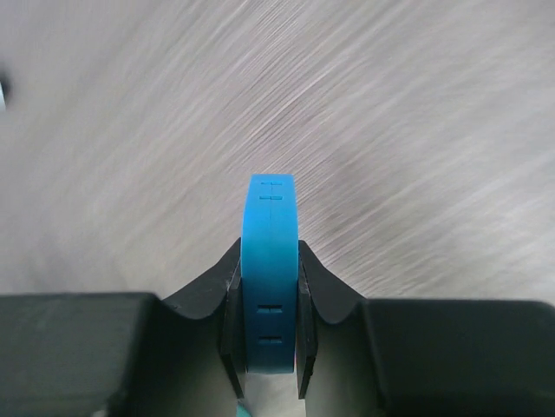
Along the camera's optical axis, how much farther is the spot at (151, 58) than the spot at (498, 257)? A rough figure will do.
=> 91 mm
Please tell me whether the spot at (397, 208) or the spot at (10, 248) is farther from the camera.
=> The spot at (10, 248)
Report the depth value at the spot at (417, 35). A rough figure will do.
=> 228 mm
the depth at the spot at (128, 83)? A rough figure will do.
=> 317 mm
